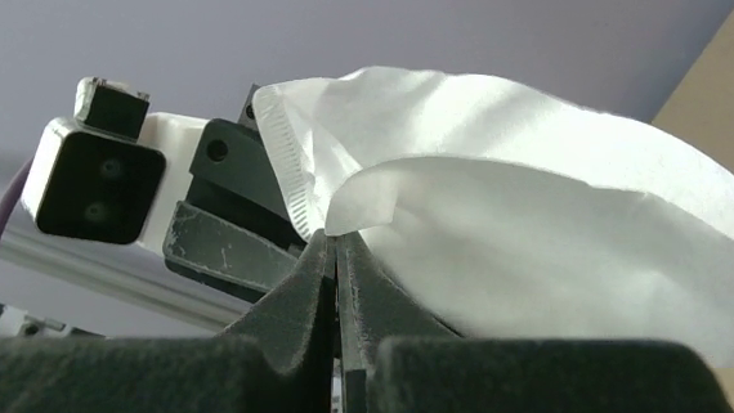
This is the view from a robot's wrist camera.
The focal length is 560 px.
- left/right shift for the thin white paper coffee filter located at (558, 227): Right 0.055 m.
